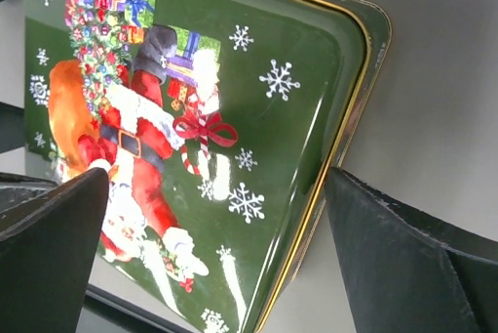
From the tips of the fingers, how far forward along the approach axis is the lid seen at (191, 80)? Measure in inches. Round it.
1 in

